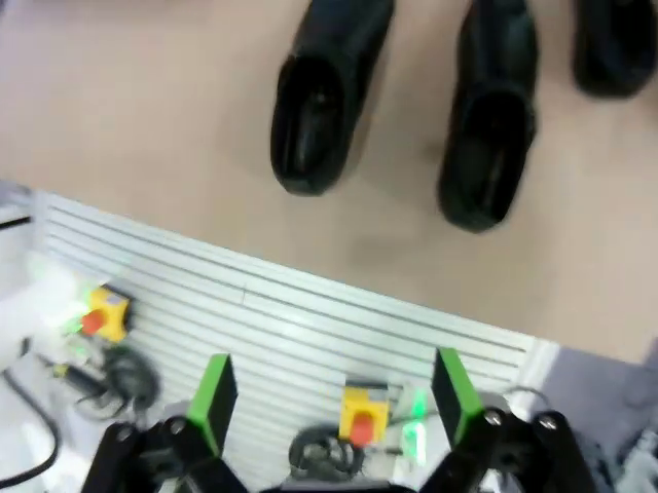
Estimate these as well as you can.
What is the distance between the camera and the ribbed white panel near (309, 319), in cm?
Around 58.5 centimetres.
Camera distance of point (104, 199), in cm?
It's about 43.8 centimetres away.
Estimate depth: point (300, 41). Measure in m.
Depth: 0.303 metres.
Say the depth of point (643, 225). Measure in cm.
Around 34.0 centimetres.
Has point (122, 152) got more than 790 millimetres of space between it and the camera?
no
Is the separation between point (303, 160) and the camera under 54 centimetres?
yes
